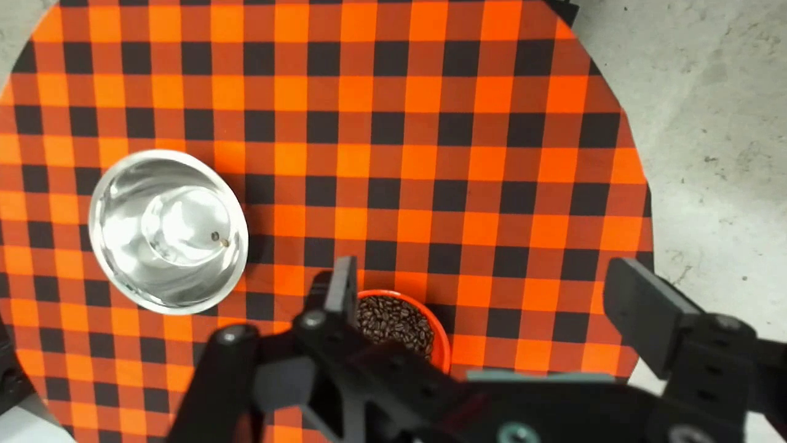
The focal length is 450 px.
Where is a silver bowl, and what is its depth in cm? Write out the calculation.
Pixel: (132, 247)
Opposite edges: (112, 166), (224, 298)
Span in the image = sqrt((224 - 112)**2 + (298 - 166)**2) = 173 px
Actual span ~ 20.1 cm
Depth = focal length * actual span / span in the image = 450 * 20.1 / 173 = 52.3 cm
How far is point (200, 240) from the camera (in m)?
0.600
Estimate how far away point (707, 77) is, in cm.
115.1
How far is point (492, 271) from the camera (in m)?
0.564
